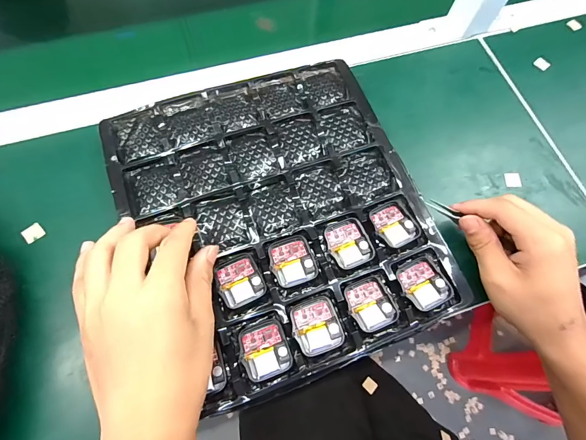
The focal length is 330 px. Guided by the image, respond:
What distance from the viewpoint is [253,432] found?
37.2 cm

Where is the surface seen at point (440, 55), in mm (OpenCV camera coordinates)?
(187, -209, 419)

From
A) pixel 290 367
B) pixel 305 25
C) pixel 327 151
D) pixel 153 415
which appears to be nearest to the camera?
pixel 153 415

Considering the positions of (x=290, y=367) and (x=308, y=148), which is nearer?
(x=290, y=367)

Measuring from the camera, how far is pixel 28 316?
0.282 metres

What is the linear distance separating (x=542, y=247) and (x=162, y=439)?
299mm

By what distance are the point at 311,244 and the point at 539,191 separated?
0.260 m

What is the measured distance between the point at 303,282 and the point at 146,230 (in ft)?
0.437

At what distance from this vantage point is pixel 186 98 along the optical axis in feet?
1.119

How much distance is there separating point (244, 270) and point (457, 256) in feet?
0.626

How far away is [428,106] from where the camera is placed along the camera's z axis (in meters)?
0.409

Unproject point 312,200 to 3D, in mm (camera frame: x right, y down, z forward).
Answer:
(18, -19, 312)

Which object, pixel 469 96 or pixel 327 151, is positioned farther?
pixel 469 96

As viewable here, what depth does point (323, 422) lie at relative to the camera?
1.174ft

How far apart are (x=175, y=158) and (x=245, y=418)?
30.1cm

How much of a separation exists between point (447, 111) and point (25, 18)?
1.054 metres

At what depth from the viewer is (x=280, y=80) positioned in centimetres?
36.0

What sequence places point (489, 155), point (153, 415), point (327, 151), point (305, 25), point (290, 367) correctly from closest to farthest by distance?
point (153, 415) → point (290, 367) → point (327, 151) → point (489, 155) → point (305, 25)

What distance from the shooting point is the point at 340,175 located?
1.061 feet

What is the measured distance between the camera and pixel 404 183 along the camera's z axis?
31.3 centimetres

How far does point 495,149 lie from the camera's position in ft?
1.243

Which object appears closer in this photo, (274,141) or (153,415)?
(153,415)

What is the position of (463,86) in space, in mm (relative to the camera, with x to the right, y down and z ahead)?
(212, -166, 411)
